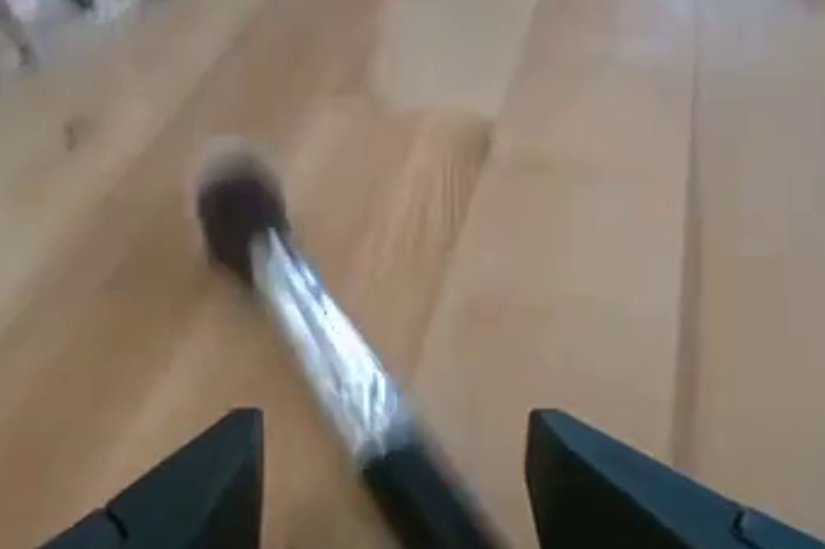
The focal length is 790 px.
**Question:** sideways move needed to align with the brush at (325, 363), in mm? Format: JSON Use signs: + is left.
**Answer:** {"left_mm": 11}

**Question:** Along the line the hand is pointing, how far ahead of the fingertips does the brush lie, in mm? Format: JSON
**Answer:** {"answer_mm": 33}

